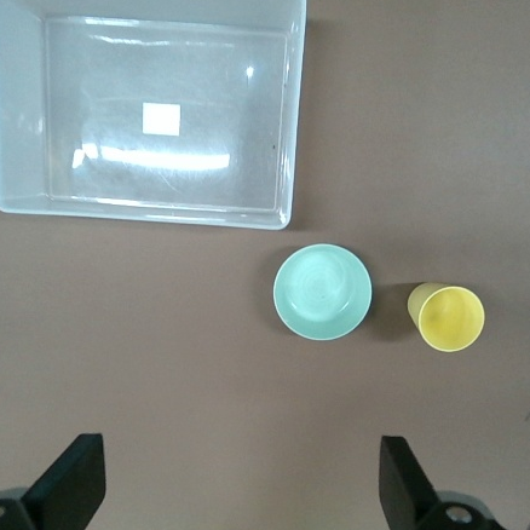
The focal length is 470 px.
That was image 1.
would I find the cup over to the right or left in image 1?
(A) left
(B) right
(B)
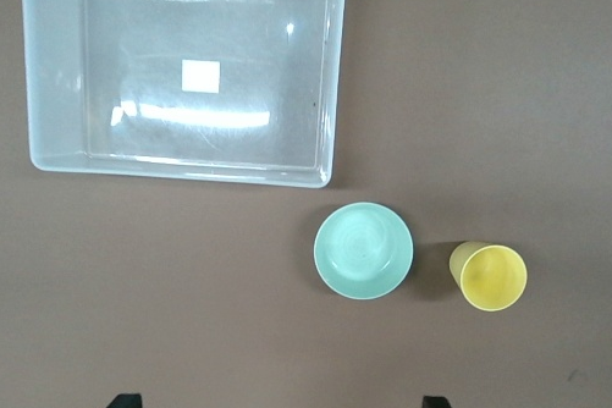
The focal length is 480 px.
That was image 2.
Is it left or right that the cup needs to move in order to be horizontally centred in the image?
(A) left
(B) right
(A)
